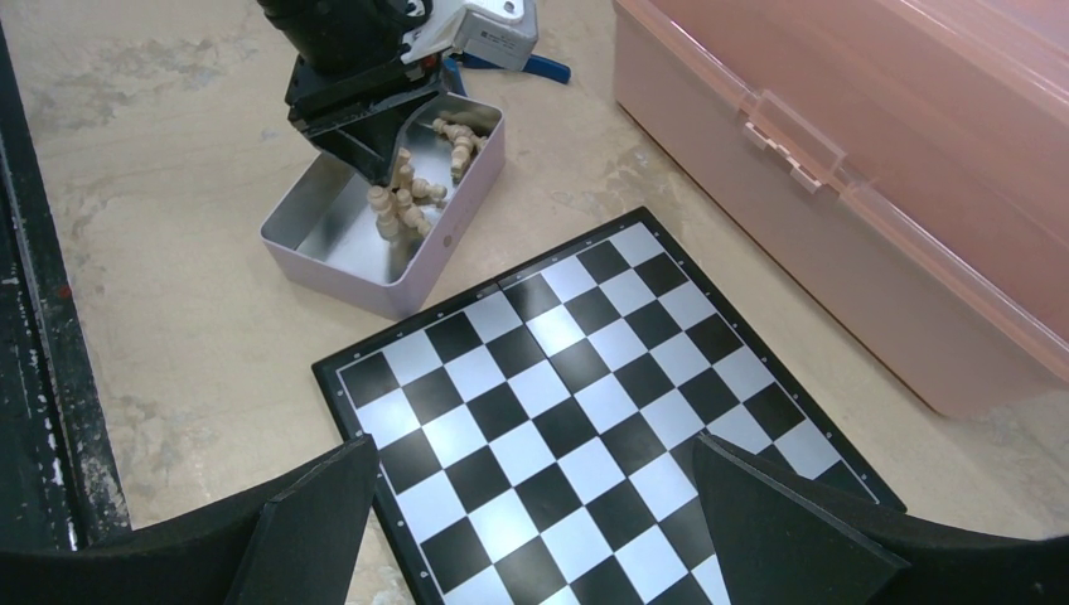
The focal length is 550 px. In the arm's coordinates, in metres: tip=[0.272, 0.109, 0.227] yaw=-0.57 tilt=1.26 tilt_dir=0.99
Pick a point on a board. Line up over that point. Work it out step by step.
Board: pixel (536, 396)
Going straight down, the gripper lands at: (522, 544)
Offset right in the picture: about 0.009 m
Offset up in the picture: about 0.092 m
Picture right, in the arm's axes = (cos(yaw), sin(yaw)) = (cos(-0.57), sin(-0.57)) = (0.842, -0.540)
Picture up, in the arm's axes = (-sin(yaw), cos(yaw)) = (0.540, 0.842)
Move = offset right * picture right + offset up * picture up = 0.009 * (0.842, -0.540) + 0.092 * (0.540, 0.842) = (0.057, 0.073) m
Goal = tip + move = (0.272, 0.109) + (0.057, 0.073) = (0.329, 0.182) m
Length of the move = sqrt(0.057^2 + 0.073^2) = 0.093 m
Lined up already (within 0.02 m)? 0.093 >= 0.02, so no
